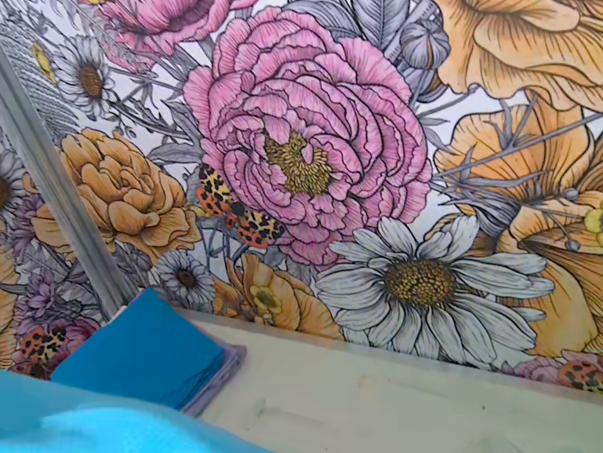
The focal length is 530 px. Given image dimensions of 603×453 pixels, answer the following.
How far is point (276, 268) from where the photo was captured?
84.7 cm

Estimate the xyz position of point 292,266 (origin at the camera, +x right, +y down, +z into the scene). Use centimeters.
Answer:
(-1.4, 6.0, 83.0)

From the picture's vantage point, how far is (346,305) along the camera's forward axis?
2.709 feet

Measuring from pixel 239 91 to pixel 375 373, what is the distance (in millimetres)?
426

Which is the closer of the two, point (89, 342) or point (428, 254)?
point (428, 254)

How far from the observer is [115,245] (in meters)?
1.02

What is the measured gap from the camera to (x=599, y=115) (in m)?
0.50

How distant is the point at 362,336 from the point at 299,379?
121 mm

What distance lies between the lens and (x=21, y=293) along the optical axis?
0.91 meters

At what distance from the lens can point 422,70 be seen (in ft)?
1.82

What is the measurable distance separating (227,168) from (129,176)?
206 mm

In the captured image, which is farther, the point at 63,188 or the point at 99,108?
the point at 63,188

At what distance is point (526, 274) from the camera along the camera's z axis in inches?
25.38

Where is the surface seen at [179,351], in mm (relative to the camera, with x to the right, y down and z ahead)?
(-193, 186, 845)

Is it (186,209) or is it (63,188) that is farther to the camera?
(63,188)

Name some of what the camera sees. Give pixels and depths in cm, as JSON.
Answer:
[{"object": "folded deeper blue t-shirt", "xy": [143, 358], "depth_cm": 85.4}]

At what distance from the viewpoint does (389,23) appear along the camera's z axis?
1.779 ft

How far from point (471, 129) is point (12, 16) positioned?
2.180 feet
